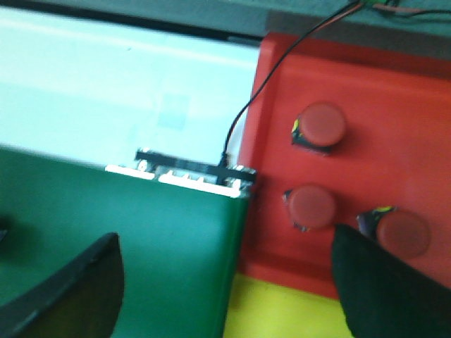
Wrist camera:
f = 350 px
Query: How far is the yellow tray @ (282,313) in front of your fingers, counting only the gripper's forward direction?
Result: 6.5 in
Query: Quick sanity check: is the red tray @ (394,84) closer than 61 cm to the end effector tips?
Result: yes
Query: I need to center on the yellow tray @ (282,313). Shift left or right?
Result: right
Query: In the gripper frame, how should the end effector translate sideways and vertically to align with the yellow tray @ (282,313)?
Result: right by 2.1 in / down by 7.2 in
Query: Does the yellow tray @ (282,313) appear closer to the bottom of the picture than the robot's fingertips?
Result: yes
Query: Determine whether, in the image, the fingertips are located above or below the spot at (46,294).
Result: above
